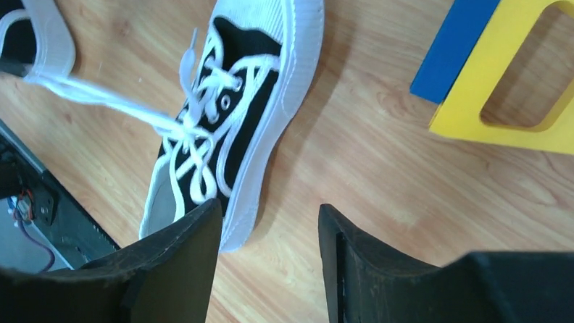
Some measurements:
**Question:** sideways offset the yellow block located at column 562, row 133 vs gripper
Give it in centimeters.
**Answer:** Right 15.7 centimeters

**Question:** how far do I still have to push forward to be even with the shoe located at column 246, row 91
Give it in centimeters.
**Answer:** 8.8 centimeters

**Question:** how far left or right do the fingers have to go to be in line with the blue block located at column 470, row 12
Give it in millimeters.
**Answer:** Right 107 millimeters

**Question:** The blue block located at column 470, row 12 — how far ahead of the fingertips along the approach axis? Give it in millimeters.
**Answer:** 89 millimeters

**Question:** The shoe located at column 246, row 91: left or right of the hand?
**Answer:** Left

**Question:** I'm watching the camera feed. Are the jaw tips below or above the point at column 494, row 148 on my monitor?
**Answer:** Below

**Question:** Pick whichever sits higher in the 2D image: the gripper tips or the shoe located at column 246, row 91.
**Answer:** The shoe located at column 246, row 91

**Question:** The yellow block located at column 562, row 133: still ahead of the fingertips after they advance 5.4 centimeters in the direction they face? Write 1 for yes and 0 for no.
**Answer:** 0

